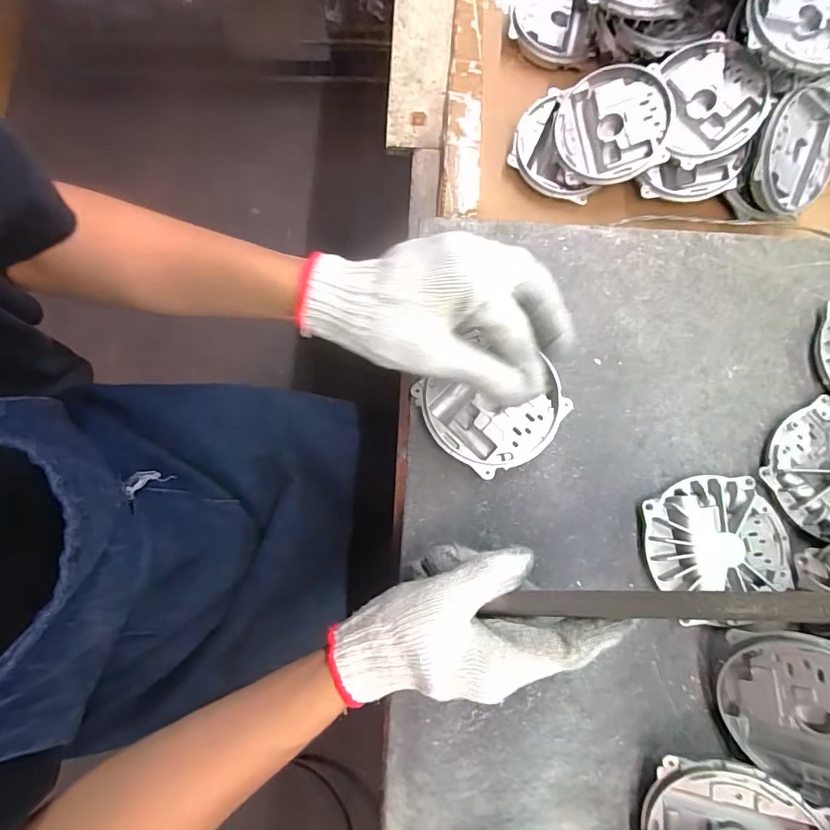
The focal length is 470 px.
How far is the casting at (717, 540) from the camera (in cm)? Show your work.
Endpoints: (641, 540), (790, 540)
True span ≈ 11.3 cm
Span in the image = 790 - 641 = 149 px
Distance from the camera = focal length * true span / span in the image = 470 * 11.3 / 149 = 35.6 cm
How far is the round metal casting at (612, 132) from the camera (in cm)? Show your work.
Endpoints: (613, 65), (612, 184)
True span ≈ 12.0 cm
Span in the image = sqrt((613 - 612)^2 + (184 - 65)^2) = 119 px
Distance from the camera = focal length * true span / span in the image = 470 * 12.0 / 119 = 47.4 cm
